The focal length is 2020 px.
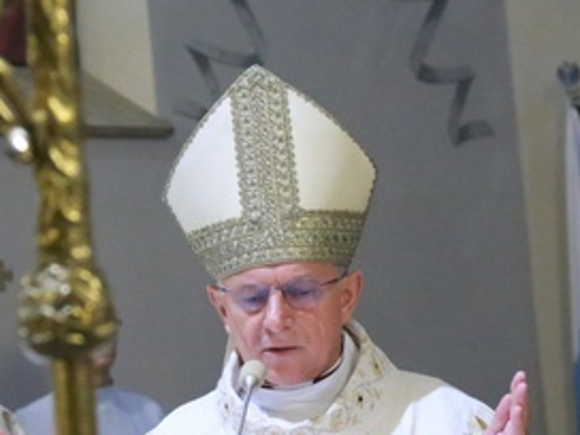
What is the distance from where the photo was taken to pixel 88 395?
3.75 feet

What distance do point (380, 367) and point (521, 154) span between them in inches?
211

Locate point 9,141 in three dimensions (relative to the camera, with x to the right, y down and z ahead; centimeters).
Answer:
(-16, -4, 117)

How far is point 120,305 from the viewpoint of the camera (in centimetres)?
789

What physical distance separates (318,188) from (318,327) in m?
0.31

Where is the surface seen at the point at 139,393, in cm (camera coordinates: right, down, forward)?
(-57, 67, 776)

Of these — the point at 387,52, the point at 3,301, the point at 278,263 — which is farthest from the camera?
the point at 387,52

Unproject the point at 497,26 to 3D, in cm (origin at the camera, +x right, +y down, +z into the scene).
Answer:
(95, -87, 924)

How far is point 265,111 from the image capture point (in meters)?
4.15

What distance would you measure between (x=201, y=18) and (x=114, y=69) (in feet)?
1.36

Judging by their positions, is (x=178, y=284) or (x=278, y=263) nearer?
(x=278, y=263)

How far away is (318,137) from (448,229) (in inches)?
191

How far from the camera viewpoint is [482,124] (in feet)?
30.0

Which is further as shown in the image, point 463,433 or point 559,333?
point 559,333

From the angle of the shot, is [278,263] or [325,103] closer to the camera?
[278,263]

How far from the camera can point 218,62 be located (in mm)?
8309

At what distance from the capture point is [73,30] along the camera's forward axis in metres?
1.19

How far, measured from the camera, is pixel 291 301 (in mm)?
3850

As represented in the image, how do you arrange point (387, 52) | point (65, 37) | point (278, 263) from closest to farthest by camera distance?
1. point (65, 37)
2. point (278, 263)
3. point (387, 52)

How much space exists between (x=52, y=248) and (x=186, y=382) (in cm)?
683

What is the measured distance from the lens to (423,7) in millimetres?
8966

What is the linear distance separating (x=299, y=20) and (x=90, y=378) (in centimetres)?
745

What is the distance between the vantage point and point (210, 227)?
13.4ft
